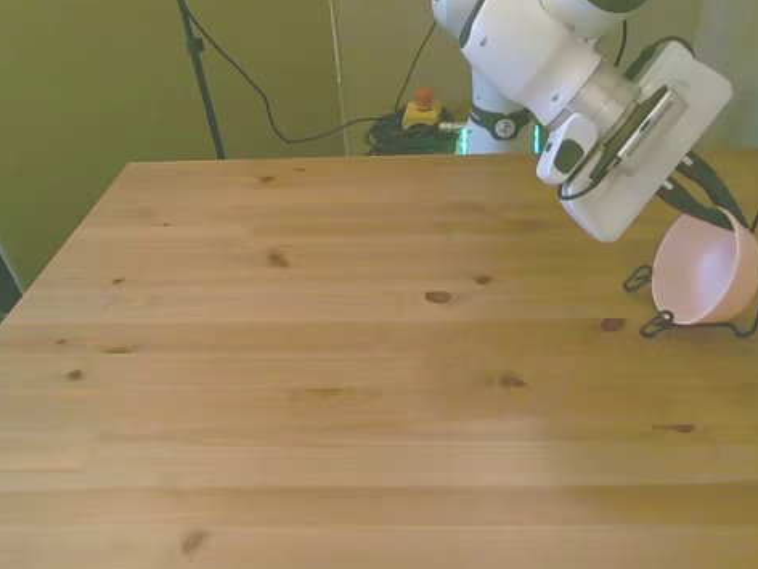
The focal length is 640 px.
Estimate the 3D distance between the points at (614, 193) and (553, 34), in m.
0.164
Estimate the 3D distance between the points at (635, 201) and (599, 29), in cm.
17.0
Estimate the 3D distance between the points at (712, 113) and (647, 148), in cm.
7.0
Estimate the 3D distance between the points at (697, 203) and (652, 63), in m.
0.144
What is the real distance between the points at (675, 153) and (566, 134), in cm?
11.1
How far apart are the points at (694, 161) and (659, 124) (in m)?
0.052
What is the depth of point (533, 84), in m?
0.602
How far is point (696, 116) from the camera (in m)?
0.615
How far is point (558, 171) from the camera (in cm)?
60.8
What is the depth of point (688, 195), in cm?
62.5
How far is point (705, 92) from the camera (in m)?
0.614
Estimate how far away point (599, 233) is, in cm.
62.1
